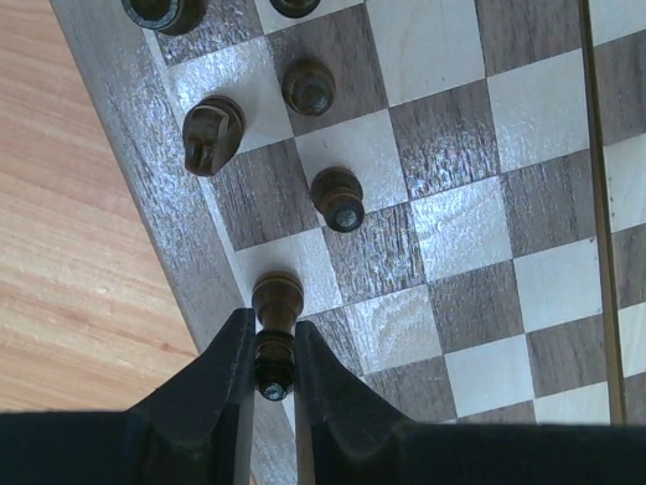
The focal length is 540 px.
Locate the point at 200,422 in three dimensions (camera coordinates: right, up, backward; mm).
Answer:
(-17, -25, -72)

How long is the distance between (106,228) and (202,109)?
89 mm

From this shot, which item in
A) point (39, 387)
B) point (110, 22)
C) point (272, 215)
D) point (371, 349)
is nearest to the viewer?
point (110, 22)

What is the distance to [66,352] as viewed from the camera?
213 mm

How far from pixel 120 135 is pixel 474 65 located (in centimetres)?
10.8

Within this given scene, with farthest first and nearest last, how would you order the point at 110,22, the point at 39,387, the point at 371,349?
1. the point at 39,387
2. the point at 371,349
3. the point at 110,22

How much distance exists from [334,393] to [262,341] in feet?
0.19

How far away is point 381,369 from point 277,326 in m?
0.06

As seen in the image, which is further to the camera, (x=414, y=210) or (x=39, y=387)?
(x=39, y=387)

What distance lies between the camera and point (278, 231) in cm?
17.7

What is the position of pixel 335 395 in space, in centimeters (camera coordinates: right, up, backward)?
(0.2, -2.5, -8.8)

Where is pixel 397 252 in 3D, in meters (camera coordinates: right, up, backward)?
(0.025, -0.003, -0.183)

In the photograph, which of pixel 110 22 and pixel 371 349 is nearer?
pixel 110 22

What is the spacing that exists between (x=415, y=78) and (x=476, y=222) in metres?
0.05

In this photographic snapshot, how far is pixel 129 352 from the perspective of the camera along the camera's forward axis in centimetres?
21.6

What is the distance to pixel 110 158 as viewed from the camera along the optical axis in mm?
187

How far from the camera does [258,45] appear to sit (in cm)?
15.5

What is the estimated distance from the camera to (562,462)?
0.03m

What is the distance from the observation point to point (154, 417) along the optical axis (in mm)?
75

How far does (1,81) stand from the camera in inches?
6.84

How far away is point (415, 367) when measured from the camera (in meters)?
0.20

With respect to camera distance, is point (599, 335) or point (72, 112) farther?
point (599, 335)
